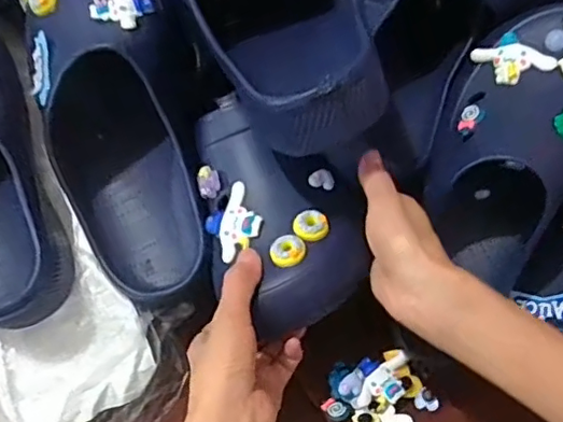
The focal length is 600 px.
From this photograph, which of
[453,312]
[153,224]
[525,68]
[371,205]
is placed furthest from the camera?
[153,224]

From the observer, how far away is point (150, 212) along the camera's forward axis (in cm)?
49.8

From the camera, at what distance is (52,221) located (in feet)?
1.62

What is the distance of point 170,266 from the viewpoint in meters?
0.48

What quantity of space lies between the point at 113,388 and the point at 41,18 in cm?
29.4

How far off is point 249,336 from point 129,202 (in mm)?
174

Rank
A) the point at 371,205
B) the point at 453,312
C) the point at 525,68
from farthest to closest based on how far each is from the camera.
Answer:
the point at 525,68 → the point at 371,205 → the point at 453,312

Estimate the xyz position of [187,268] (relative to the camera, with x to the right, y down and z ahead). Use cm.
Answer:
(-6.9, 4.6, 47.8)

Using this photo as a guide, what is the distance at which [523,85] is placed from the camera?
1.425ft

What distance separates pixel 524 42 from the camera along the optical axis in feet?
1.47

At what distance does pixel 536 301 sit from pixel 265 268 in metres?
0.22

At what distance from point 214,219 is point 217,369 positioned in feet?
0.42

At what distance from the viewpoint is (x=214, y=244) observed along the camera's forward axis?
1.501ft

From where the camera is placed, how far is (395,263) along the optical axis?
14.29 inches

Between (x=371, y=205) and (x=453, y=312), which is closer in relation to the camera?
(x=453, y=312)

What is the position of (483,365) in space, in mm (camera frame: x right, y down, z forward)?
(125, 95, 350)

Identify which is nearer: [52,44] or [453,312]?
[453,312]

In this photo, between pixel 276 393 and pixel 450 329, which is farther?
pixel 276 393

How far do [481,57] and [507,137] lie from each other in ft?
0.23

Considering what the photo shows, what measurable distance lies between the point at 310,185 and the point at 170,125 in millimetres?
109

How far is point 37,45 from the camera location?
52.4 centimetres

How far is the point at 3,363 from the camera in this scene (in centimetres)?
49.1

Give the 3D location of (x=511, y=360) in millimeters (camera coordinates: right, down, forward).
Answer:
(139, 89, 339)
